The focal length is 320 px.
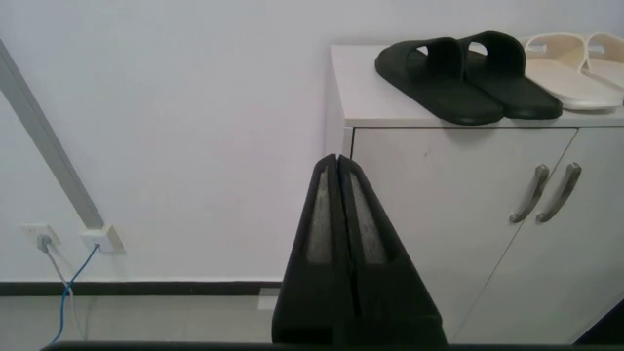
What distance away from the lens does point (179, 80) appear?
1.694 ft

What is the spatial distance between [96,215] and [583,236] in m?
0.86

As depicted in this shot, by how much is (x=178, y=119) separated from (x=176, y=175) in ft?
0.41

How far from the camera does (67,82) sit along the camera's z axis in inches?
20.29

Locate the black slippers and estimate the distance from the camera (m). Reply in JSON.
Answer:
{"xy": [468, 75], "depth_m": 0.341}

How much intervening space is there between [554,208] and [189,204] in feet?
2.03

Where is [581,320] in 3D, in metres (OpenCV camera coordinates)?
(0.469, 0.246, 0.532)

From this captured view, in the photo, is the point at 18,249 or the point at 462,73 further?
the point at 18,249

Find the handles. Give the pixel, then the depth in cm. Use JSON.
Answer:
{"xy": [532, 196], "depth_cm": 34.2}

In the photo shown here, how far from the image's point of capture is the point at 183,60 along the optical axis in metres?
0.50

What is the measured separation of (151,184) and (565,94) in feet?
2.19

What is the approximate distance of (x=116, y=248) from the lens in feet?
2.40

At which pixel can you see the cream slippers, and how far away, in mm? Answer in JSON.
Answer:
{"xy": [580, 72], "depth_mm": 379}

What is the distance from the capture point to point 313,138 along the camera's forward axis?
0.58 meters

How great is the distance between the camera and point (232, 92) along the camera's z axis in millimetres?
530

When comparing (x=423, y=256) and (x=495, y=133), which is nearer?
(x=495, y=133)

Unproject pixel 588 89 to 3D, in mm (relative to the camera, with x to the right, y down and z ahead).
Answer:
(306, -96, 340)

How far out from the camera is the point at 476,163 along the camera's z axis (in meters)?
0.32

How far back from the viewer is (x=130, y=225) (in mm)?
706

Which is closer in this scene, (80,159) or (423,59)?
(423,59)
